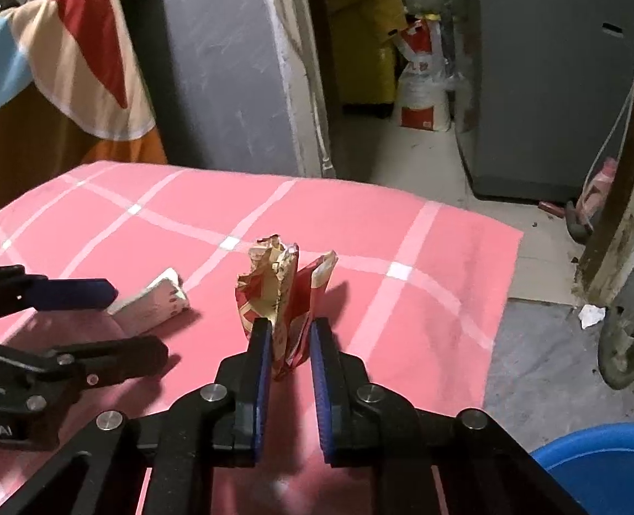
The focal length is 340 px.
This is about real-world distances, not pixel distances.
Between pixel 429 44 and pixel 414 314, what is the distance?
1374 mm

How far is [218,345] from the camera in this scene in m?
0.145

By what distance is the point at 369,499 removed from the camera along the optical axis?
8.5 centimetres

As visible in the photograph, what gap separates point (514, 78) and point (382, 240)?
0.812 meters

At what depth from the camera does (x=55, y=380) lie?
0.280 ft

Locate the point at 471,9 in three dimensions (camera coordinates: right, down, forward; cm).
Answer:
(43.3, -64.7, 65.5)

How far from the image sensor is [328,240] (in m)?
0.180

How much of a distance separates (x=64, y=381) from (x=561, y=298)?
0.910m

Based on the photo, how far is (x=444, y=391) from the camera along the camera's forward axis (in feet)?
0.381

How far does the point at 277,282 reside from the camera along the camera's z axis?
118 millimetres

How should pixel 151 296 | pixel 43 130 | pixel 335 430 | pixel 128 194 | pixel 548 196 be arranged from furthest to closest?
pixel 548 196 → pixel 43 130 → pixel 128 194 → pixel 151 296 → pixel 335 430

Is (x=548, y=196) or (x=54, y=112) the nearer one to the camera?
(x=54, y=112)

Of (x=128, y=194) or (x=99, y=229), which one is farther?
(x=128, y=194)

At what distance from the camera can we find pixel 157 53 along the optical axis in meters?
0.535

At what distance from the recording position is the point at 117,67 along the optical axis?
39.7 centimetres

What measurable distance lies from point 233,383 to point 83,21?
0.532 metres

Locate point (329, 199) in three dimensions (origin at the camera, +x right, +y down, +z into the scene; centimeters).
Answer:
(0.9, -3.7, 21.6)

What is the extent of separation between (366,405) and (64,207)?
0.314m

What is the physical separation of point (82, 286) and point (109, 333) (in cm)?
3.1

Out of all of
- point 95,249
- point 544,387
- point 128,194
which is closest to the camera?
point 95,249

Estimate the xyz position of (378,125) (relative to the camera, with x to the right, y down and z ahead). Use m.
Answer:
(0.283, -0.586, 1.421)

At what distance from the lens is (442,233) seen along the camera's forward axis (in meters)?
0.167

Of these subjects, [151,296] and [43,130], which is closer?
[151,296]
